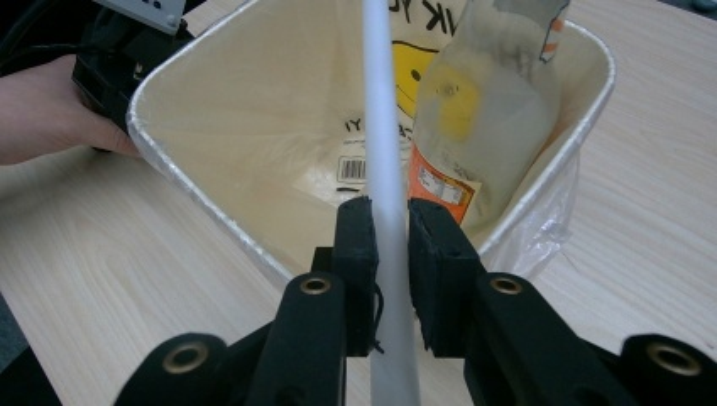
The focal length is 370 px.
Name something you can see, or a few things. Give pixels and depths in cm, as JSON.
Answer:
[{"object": "white rod", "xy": [384, 153], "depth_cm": 11.0}, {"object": "bin", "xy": [171, 170], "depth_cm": 13.5}]

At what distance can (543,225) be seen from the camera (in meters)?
0.18

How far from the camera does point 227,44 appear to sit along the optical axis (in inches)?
7.11

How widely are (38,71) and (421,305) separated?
12.20 inches

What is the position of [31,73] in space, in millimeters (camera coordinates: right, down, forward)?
(-223, -88, 250)

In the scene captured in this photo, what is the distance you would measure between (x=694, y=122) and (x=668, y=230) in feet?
0.35

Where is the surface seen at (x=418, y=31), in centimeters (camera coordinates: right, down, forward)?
(3.5, -9.9, 21.2)

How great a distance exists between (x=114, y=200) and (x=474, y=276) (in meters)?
0.33

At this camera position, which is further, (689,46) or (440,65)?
(689,46)

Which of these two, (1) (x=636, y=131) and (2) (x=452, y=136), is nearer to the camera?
(2) (x=452, y=136)

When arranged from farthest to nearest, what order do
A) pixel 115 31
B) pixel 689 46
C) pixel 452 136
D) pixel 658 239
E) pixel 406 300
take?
pixel 689 46 > pixel 658 239 > pixel 115 31 > pixel 452 136 > pixel 406 300

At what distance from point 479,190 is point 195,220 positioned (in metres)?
0.22

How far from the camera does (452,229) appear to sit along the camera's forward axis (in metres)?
0.09

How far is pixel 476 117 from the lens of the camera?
0.15 m

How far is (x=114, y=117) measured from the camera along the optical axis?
0.26 metres

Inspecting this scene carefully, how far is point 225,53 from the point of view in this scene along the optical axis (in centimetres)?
18.2

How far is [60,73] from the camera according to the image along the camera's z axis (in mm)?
257

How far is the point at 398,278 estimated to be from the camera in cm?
9.4
